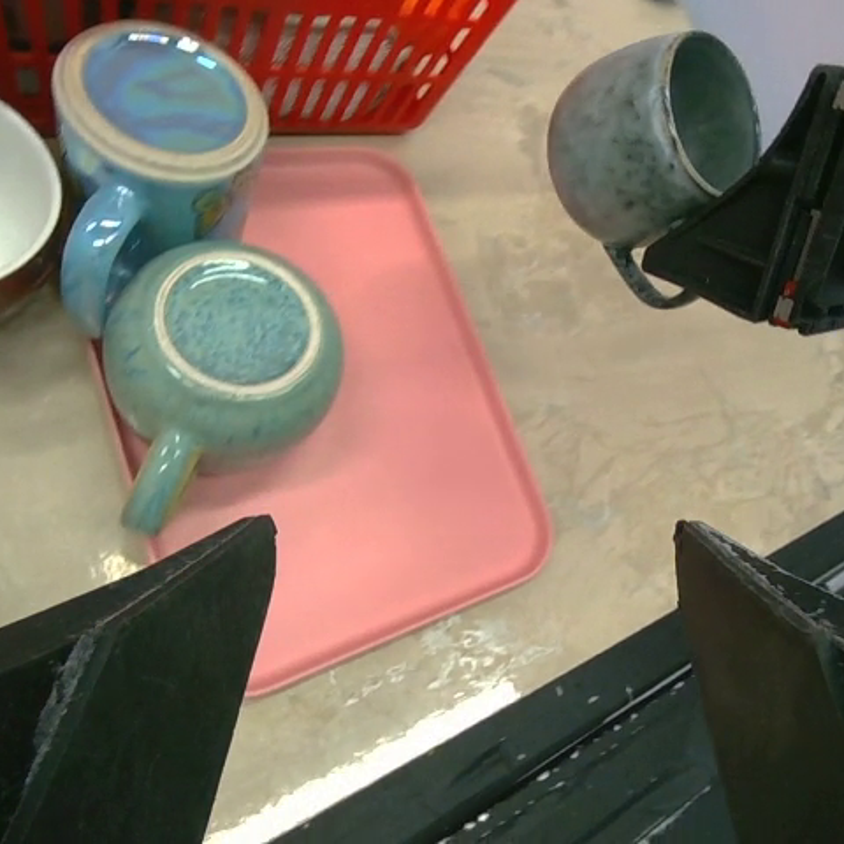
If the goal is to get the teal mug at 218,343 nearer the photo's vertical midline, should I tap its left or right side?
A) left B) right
A) left
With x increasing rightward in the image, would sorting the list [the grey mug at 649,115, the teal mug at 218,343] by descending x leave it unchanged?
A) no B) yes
B) yes
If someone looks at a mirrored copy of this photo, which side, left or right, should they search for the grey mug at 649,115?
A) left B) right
A) left
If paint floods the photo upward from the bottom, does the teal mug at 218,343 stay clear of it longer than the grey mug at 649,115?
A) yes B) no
B) no
